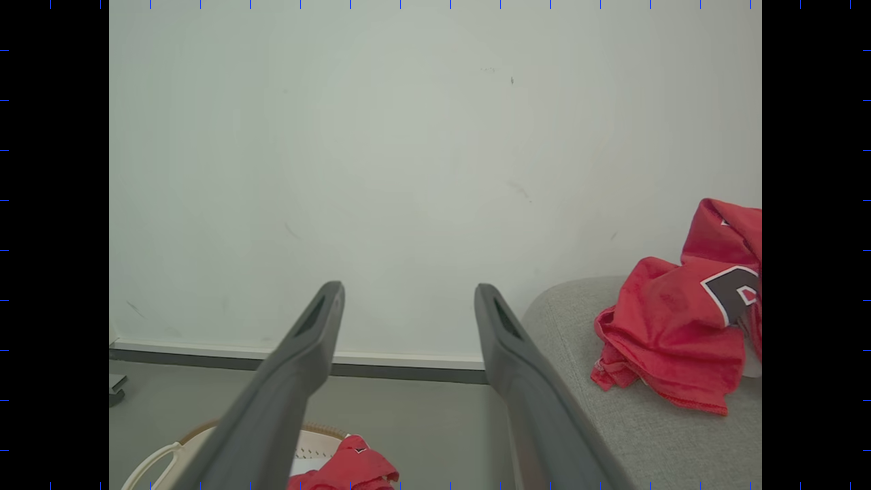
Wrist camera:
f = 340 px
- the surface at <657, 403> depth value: 26.6 centimetres
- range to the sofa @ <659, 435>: 24.3 centimetres
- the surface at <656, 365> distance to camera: 27.0 centimetres
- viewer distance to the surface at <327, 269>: 65.7 centimetres
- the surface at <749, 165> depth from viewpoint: 52.3 centimetres
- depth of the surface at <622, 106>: 51.1 centimetres
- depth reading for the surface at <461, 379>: 73.0 centimetres
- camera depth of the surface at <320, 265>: 65.3 centimetres
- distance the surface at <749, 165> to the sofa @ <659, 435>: 49.2 centimetres
